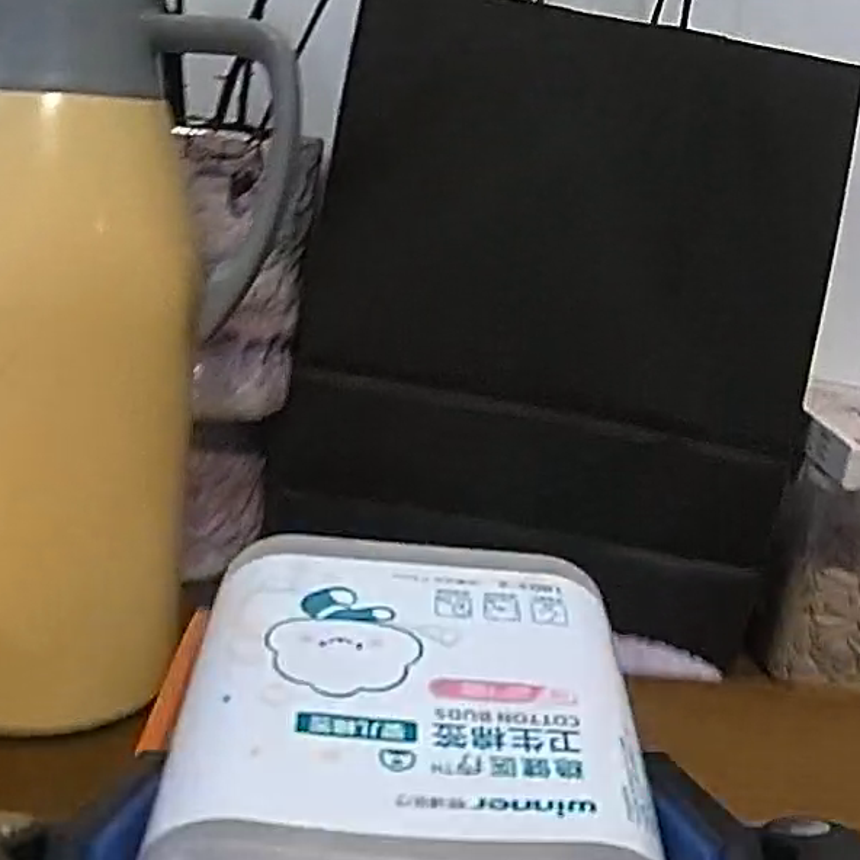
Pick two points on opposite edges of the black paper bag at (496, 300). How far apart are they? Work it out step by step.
Real size ≈ 25.5 cm
Edges: (305, 258), (808, 369)
Size in pixels = √((808 - 305)² + (369 - 258)²) = 515 px
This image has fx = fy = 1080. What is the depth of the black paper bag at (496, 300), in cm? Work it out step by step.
Depth = focal length × real size / size in pixels = 1080 × 25.5 / 515 = 53.5 cm
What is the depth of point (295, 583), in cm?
14.7
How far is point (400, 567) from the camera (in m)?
0.151
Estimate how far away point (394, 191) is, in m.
0.507
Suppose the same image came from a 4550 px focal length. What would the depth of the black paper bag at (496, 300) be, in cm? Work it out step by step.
Depth = focal length × real size / size in pixels = 4550 × 25.5 / 515 = 225.3 cm
